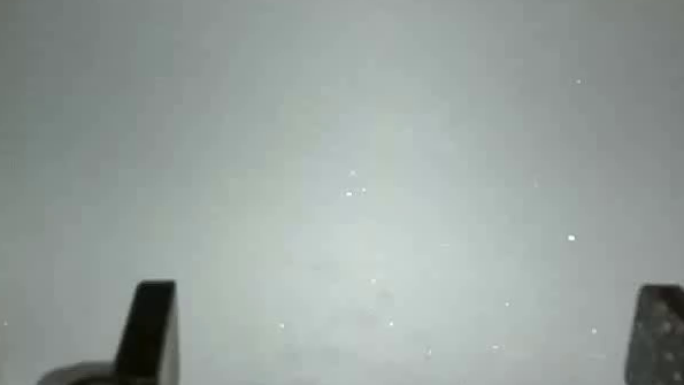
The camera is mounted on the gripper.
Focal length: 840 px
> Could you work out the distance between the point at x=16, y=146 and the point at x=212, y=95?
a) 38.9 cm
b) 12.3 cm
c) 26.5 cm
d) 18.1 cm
b
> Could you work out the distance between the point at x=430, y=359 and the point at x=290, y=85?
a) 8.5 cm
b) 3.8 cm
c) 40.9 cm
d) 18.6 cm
d
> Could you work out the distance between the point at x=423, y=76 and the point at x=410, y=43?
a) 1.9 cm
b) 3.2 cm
a
